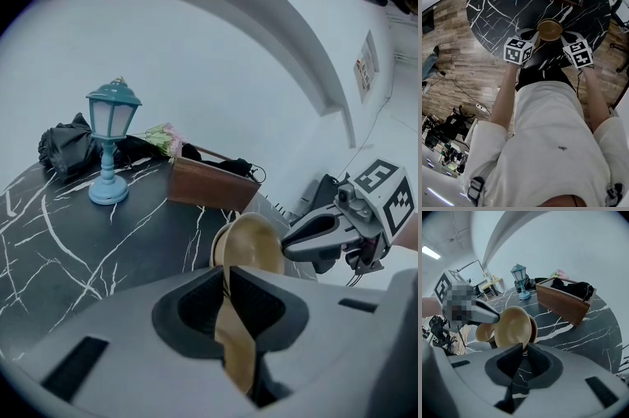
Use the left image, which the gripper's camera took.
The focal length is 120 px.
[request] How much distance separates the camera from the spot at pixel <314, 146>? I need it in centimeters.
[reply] ~68.3 cm
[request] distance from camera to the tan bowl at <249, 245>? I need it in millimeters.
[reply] ~162 mm
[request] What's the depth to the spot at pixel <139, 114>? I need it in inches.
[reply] ~15.1 in
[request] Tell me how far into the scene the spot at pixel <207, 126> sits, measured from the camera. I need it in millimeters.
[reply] ~490 mm
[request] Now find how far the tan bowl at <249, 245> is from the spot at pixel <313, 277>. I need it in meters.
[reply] ~0.261 m
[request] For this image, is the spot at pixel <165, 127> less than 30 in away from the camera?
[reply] yes
